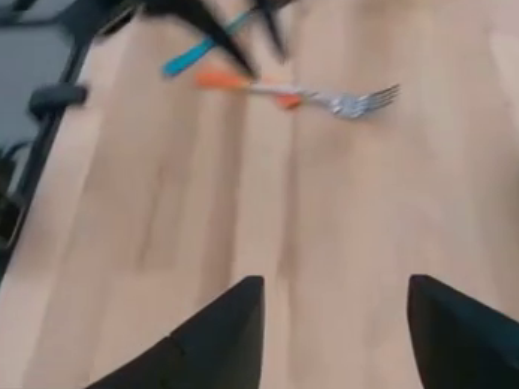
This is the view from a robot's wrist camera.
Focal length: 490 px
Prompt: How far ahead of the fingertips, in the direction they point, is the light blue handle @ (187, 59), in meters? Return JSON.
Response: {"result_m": 0.431}

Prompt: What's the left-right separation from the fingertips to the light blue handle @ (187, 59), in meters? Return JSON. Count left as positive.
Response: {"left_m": 0.118}

